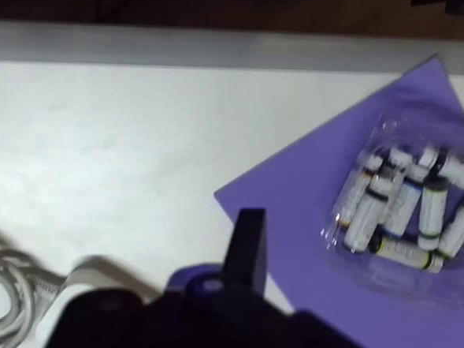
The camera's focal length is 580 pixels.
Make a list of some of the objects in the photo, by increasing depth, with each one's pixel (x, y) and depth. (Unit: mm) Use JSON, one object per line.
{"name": "white battery", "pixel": [369, 210], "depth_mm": 547}
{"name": "white battery", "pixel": [359, 181], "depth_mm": 553}
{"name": "white battery", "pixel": [433, 198], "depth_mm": 560}
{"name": "white battery", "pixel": [401, 208], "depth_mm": 564}
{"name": "white battery", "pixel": [406, 253], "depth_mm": 589}

